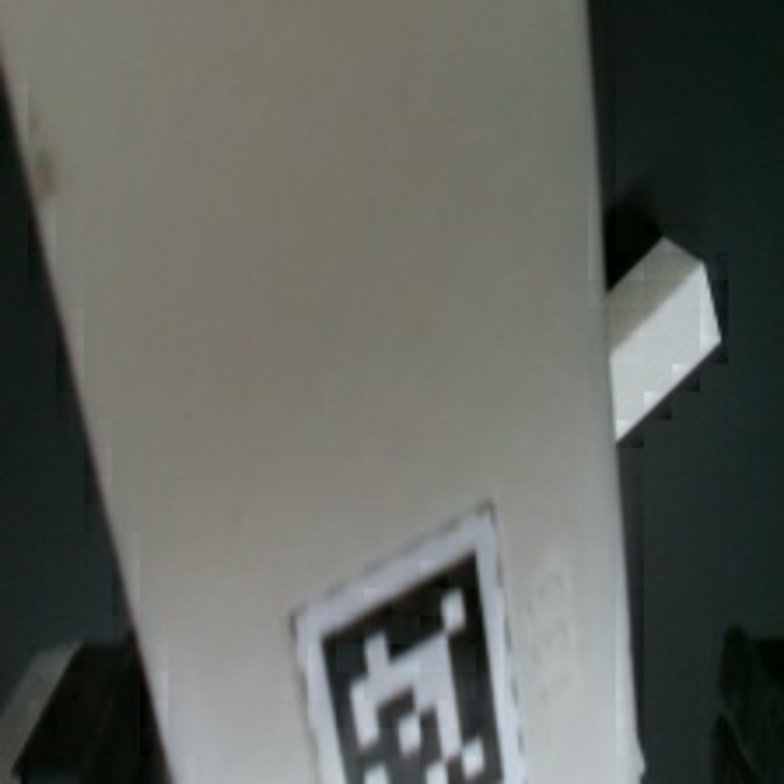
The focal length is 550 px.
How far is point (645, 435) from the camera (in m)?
0.256
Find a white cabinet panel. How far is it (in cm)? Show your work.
Position in the image: (316, 351)
Endpoints: (81, 408), (608, 371)
Apparent size = √((608 − 81)² + (408 − 371)²) = 528 px
Actual size ≈ 5.9 cm
Depth = focal length × actual size ÷ apparent size = 550 × 5.9 ÷ 528 = 6.1 cm
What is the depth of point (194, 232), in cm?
5.6
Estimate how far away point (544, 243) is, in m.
0.062
